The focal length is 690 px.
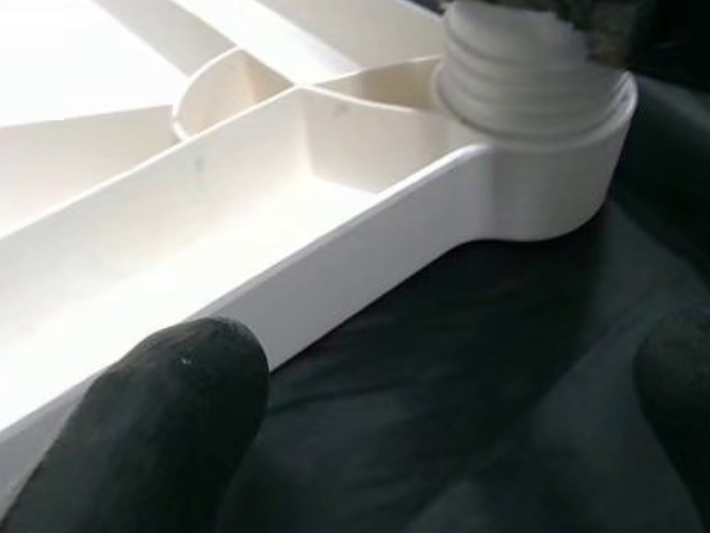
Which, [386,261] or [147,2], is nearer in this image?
[386,261]

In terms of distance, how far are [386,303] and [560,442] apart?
55mm

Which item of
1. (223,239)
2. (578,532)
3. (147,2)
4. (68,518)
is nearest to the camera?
(68,518)

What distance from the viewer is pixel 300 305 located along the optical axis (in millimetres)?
145

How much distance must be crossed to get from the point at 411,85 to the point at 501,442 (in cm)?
9.4

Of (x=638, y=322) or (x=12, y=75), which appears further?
(x=12, y=75)

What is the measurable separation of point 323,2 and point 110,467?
19.3 centimetres

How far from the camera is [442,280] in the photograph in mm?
181

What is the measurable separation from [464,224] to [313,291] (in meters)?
0.047

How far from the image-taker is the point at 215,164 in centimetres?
17.1

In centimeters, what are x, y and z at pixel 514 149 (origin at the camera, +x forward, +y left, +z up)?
(15.7, -3.7, 2.6)

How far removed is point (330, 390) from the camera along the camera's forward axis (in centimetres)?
16.1

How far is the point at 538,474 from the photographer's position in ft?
0.478

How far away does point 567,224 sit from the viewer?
0.177 metres

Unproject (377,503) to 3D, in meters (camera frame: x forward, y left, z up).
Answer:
(0.145, -0.005, -0.051)

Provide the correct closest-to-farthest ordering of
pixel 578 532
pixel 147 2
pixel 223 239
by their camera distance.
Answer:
pixel 578 532 < pixel 223 239 < pixel 147 2

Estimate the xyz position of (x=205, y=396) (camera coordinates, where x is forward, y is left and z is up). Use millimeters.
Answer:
(77, 17, -15)

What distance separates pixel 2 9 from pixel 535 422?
10.09 inches

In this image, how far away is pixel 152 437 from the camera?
67 mm

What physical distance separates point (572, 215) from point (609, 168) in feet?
0.048

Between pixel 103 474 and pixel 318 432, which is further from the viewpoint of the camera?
pixel 318 432

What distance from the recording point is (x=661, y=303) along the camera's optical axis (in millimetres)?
172

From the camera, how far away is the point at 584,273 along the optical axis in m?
0.181
